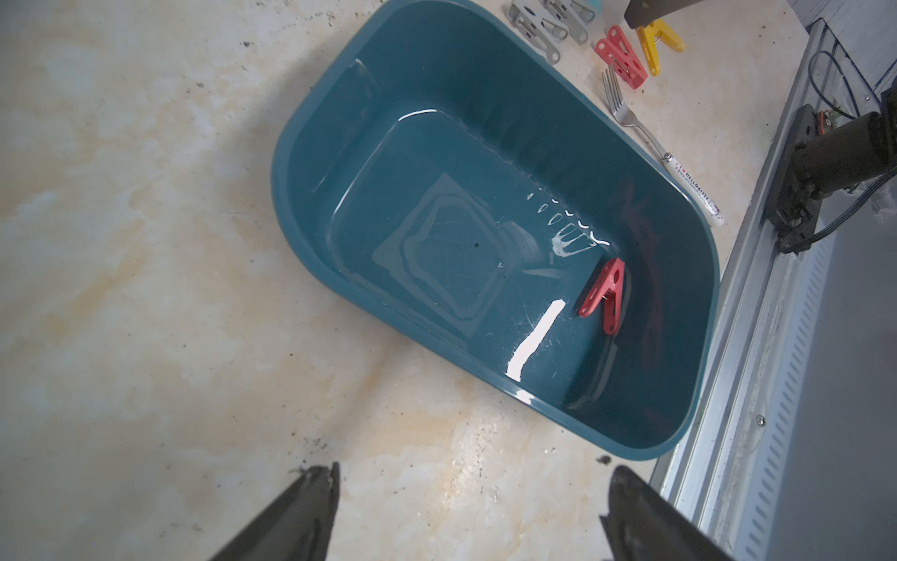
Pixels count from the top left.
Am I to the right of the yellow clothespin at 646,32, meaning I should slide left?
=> no
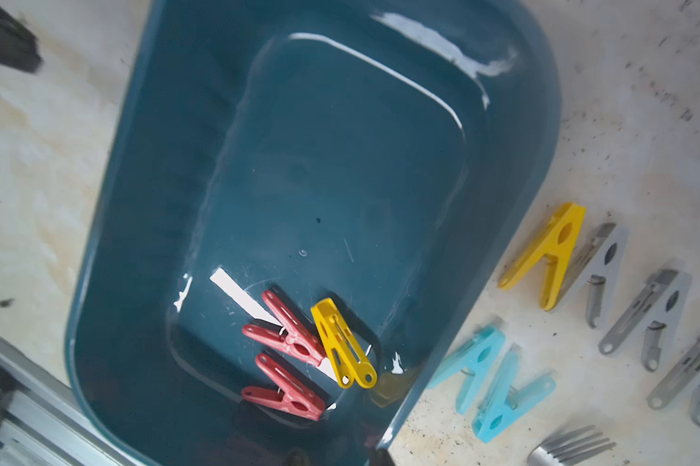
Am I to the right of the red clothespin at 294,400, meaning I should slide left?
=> yes
